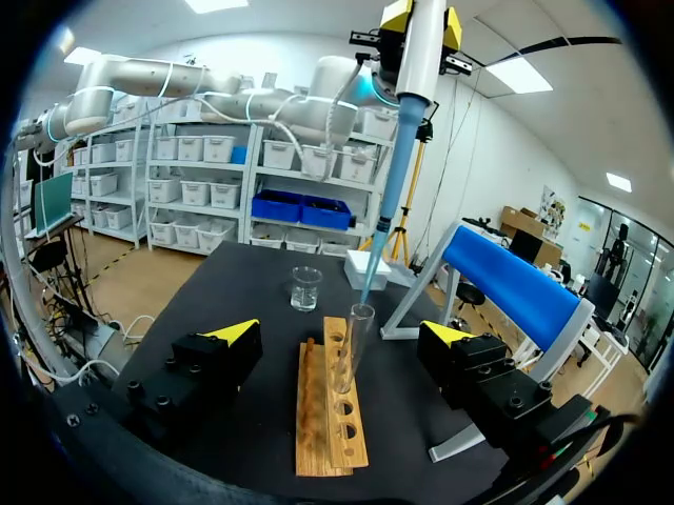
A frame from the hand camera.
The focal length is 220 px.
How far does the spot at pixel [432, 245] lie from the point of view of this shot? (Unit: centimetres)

The camera is 274.1 cm from the spot at pixel [432, 245].

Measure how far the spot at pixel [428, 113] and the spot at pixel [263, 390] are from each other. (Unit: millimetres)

Straight line: 2001 mm.

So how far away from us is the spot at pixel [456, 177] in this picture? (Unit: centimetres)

Maybe 244.6 cm.

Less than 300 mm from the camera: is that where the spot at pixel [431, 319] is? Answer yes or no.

no

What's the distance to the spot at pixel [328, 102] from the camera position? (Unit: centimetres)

Roughly 34.6 cm from the viewpoint.

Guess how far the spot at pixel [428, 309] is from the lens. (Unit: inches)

It's roughly 22.4 in from the lens.

